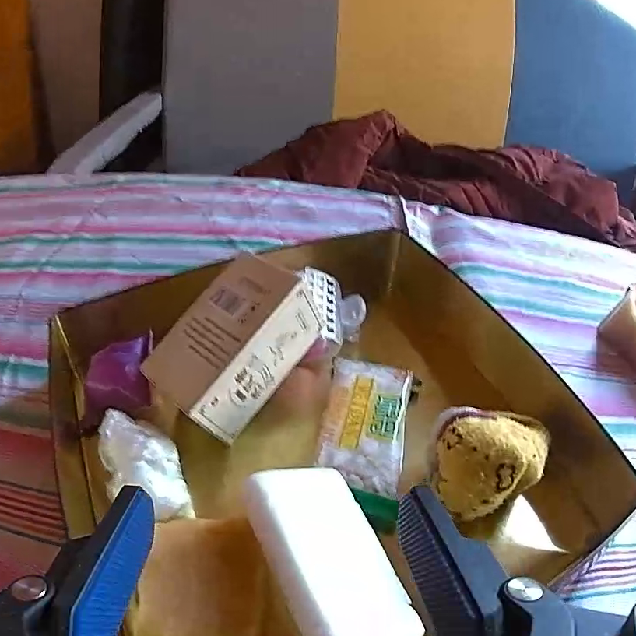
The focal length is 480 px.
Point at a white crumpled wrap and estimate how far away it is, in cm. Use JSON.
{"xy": [142, 459], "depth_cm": 24.3}
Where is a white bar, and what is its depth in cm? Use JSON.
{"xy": [332, 569], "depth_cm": 18.7}
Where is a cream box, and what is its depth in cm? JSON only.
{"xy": [239, 352], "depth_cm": 25.2}
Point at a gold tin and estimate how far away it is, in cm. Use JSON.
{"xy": [519, 352], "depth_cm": 28.1}
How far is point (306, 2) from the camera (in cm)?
78.9
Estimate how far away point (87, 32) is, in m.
1.057
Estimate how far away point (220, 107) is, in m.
0.938
